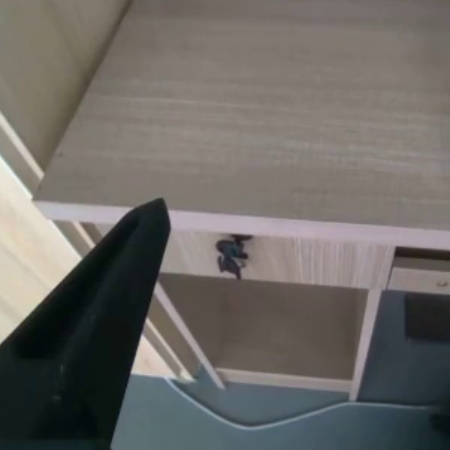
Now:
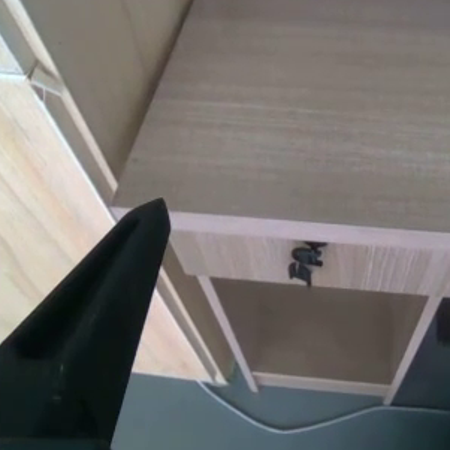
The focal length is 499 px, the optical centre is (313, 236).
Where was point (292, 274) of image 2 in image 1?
[221, 267]
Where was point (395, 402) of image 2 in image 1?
[360, 398]
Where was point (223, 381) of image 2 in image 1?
[190, 378]
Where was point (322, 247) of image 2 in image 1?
[246, 240]
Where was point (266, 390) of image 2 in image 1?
[233, 387]
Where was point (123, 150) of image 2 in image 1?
[50, 145]
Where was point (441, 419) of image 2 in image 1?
[407, 414]
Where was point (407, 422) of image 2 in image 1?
[373, 418]
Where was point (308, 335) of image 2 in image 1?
[272, 332]
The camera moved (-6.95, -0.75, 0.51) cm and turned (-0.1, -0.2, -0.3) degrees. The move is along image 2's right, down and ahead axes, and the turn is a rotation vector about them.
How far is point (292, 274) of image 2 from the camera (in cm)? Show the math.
In image 1: (221, 267)
Lens distortion: small
With the camera's turn undone = (221, 267) rotated by (0.1, 0.2, 0.3) degrees = (223, 266)
Disparity in x = 223 - 292 = -69 px
Pixels from centre = 223 - 313 = -90 px
Depth = (focal length * move right - pixels from centre * move ahead) / disparity = (499 * (-6.95) - (-90) * 0.51) / (-69) = (-3468.05 - (-45.9)) / (-69) = -3422.15 / (-69) = 49.6 cm
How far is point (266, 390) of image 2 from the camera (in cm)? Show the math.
In image 1: (233, 387)
Lens distortion: small
With the camera's turn undone = (233, 387) rotated by (0.1, 0.2, 0.3) degrees = (234, 386)
Disparity in x = 234 - 266 = -32 px
Pixels from centre = 234 - 313 = -79 px
Depth = (focal length * move right - pixels from centre * move ahead) / disparity = (499 * (-6.95) - (-79) * 0.51) / (-32) = (-3468.05 - (-40.29)) / (-32) = -3427.76 / (-32) = 107.1 cm
